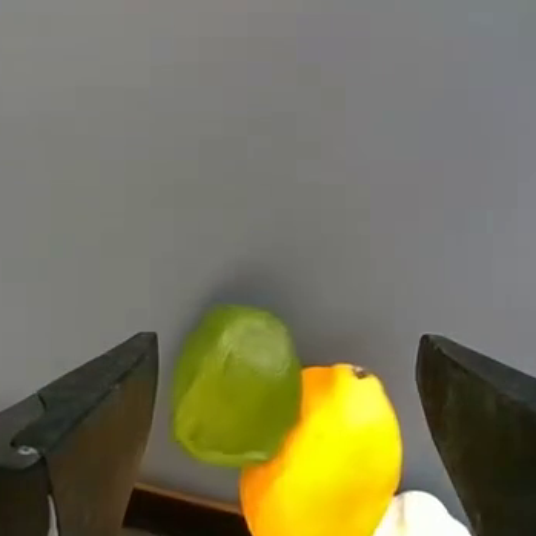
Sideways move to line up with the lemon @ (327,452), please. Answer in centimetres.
The arm's lateral step to align the jaws with the lemon @ (327,452) is 2.4 centimetres right.
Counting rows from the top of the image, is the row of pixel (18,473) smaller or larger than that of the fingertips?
The row number is larger for pixel (18,473).
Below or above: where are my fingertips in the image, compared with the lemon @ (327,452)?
The fingertips appear above the lemon @ (327,452) in the image.
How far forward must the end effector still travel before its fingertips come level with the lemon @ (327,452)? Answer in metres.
Along the gripper's pointing direction, the lemon @ (327,452) lies ahead of the fingertips by 0.042 metres.
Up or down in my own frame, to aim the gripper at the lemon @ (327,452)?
For pointing at the lemon @ (327,452), the required vertical shift in gripper coordinates is down.
